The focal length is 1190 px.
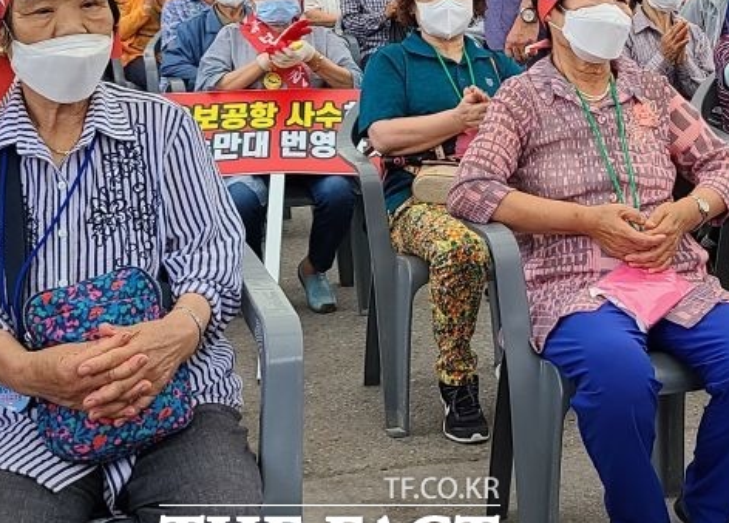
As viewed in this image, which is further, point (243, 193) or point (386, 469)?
point (243, 193)

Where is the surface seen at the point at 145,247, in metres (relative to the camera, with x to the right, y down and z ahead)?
(-0.44, -0.03, 2.38)

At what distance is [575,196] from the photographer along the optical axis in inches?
123

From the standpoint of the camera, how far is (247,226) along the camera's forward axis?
493 cm

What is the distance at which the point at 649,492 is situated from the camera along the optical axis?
277 centimetres

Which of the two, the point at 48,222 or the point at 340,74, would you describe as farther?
the point at 340,74

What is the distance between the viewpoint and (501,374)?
3.19 meters

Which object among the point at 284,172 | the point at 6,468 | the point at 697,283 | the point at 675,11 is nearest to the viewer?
the point at 6,468

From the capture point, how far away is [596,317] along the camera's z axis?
2851 millimetres

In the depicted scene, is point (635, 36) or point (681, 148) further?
point (635, 36)

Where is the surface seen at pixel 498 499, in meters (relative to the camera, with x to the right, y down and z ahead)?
(0.37, 0.65, 3.28)

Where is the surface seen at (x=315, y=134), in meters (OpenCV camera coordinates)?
(-0.20, -0.51, 4.78)

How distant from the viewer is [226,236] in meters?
2.42

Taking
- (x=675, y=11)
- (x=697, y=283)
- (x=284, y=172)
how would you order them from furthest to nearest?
(x=675, y=11) → (x=284, y=172) → (x=697, y=283)

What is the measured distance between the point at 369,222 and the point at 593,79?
0.93 m

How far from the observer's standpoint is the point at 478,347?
4.71m

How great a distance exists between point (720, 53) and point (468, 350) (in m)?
1.69

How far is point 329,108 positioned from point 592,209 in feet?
6.50

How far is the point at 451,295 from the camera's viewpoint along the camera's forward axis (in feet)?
12.2

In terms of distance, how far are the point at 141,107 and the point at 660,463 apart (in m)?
1.82

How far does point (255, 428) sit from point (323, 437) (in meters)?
0.22

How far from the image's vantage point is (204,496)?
2116mm

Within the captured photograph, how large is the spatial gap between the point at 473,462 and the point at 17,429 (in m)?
1.74
